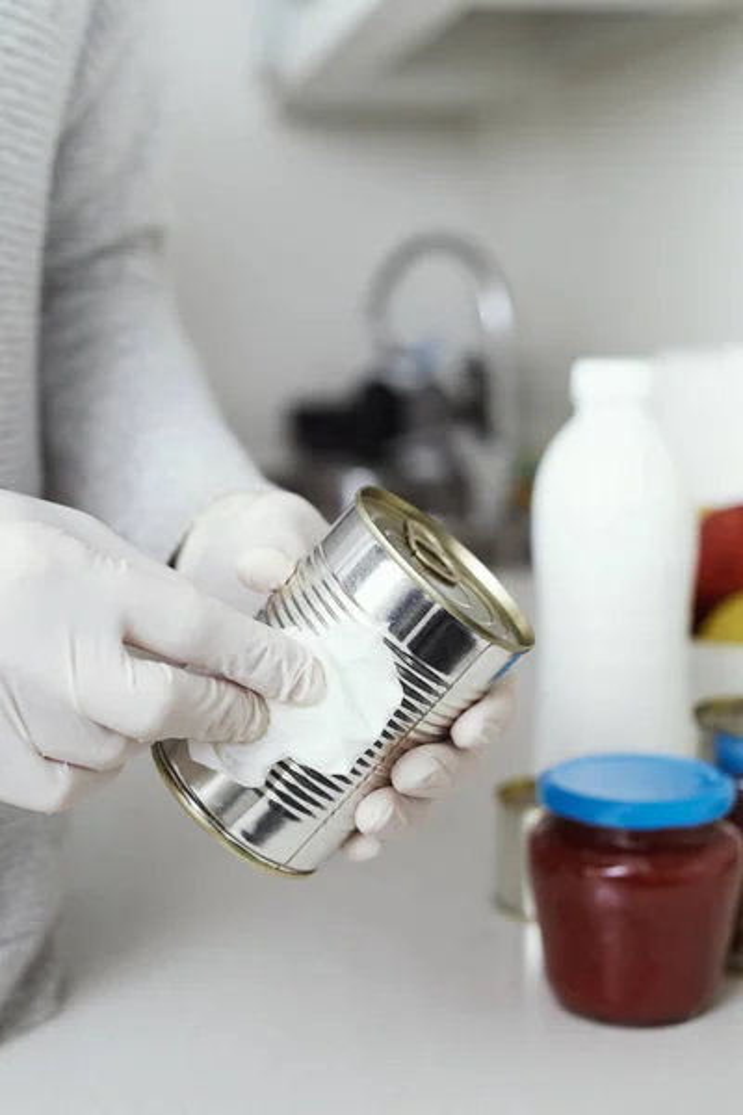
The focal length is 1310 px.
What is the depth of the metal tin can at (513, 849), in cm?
66.9
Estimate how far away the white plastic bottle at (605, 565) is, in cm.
67.1
